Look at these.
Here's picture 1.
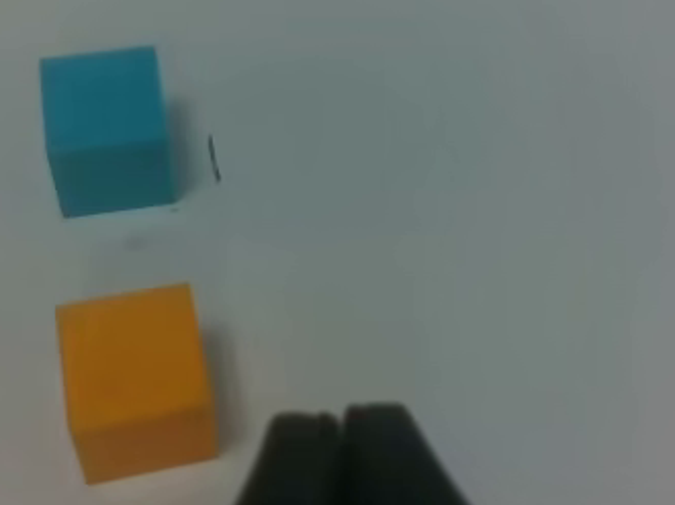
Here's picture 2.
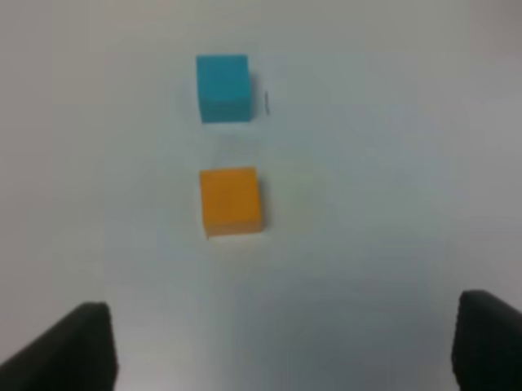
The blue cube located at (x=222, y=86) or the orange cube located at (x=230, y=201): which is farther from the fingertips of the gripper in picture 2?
blue cube
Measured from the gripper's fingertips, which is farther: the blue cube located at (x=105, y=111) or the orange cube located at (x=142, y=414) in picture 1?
blue cube
